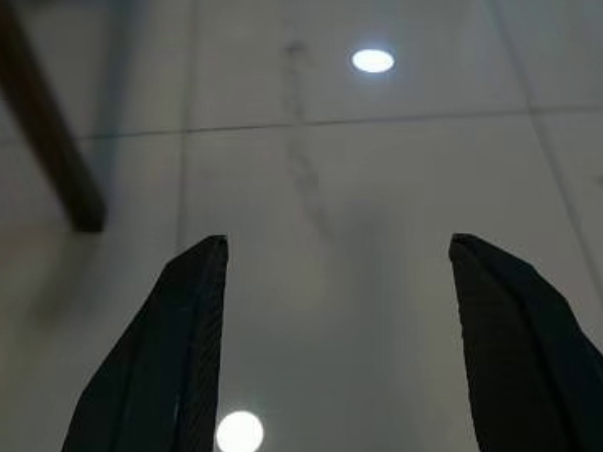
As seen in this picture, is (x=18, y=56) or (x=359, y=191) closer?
(x=18, y=56)

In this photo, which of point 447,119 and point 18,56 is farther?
point 447,119

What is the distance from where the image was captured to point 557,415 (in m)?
0.075

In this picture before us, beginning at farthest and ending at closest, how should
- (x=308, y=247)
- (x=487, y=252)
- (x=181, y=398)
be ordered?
1. (x=308, y=247)
2. (x=487, y=252)
3. (x=181, y=398)

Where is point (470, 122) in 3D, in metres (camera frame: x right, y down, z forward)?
(0.265, -0.163, 1.069)

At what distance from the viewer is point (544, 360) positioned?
8.1cm

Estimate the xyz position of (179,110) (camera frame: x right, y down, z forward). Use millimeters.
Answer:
(-201, -189, 1096)

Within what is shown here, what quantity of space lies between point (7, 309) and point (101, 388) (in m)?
0.929

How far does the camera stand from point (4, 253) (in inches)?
37.81

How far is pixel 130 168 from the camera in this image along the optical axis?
1.035 metres

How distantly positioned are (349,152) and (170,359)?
3.194 feet

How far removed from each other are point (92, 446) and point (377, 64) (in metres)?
1.124

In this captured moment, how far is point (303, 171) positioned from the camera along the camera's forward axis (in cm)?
102.4

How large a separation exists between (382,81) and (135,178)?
0.434 metres

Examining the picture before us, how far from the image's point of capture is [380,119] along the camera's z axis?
3.527ft

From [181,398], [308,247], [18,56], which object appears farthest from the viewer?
[308,247]

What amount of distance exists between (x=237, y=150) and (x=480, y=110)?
39.2 cm

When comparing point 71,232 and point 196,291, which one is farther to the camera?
point 71,232

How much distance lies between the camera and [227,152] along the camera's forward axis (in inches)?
41.25

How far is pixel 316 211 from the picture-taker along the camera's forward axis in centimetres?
98.5

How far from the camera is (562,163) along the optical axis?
102.1cm

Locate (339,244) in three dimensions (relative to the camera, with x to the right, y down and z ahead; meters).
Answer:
(0.052, 0.025, 0.955)

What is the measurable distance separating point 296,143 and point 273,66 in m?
0.180
